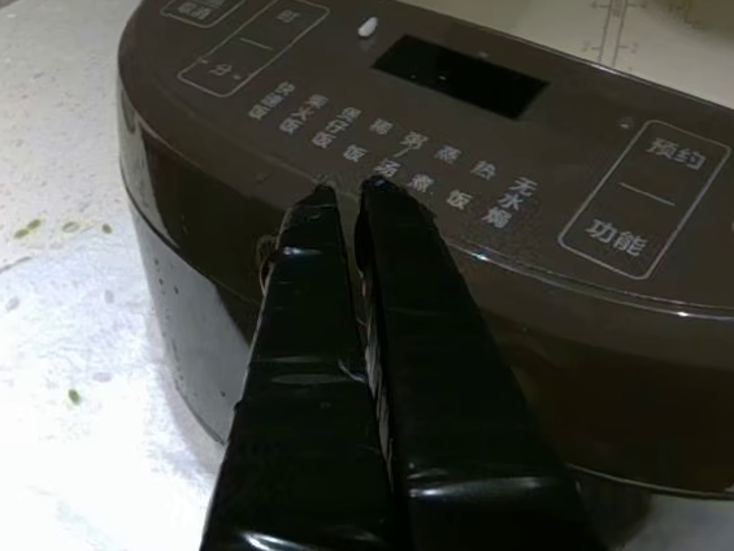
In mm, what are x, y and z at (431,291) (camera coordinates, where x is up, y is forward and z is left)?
(-2, 112, -8)

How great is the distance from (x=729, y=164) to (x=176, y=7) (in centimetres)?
15.3

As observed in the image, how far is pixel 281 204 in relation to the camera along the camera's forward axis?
187 mm

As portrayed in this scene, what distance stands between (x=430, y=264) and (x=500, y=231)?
0.063 m

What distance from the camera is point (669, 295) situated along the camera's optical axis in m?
0.167

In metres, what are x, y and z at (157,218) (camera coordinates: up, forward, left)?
(0.015, 0.221, 0.056)

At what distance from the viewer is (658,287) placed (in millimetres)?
168

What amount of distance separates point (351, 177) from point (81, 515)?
213 mm

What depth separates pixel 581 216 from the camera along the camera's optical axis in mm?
180

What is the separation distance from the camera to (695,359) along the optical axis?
163 mm

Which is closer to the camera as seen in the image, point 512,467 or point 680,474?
point 512,467

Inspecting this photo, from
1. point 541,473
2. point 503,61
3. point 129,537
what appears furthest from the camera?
point 129,537

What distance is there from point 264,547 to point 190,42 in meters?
0.179

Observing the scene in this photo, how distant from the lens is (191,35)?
8.98 inches

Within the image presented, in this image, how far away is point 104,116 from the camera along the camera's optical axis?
21.13 inches

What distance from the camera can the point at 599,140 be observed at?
0.639 ft

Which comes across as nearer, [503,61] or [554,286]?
[554,286]

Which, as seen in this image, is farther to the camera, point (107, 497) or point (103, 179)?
point (103, 179)

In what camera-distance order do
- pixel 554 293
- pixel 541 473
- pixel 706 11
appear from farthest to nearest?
pixel 706 11, pixel 554 293, pixel 541 473

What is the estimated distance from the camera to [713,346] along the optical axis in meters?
0.164

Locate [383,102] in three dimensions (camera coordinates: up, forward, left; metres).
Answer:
(0.043, 0.206, -0.004)

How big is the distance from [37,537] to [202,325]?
15.2 cm

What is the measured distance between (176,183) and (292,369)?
121 millimetres
